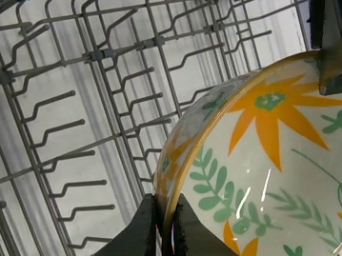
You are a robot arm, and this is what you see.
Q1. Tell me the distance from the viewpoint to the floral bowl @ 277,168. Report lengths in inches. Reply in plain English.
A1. The distance between the lens and the floral bowl @ 277,168 is 7.7 in.

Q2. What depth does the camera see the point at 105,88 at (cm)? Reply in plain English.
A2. The point at 105,88 has a depth from the camera of 43.4 cm.

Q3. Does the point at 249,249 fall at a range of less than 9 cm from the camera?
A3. nope

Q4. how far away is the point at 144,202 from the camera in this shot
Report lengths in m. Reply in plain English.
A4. The point at 144,202 lies at roughly 0.129 m from the camera.

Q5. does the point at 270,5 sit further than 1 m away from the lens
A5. nope

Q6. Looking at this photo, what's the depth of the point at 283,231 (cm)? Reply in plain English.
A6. The point at 283,231 is at a depth of 19.2 cm.

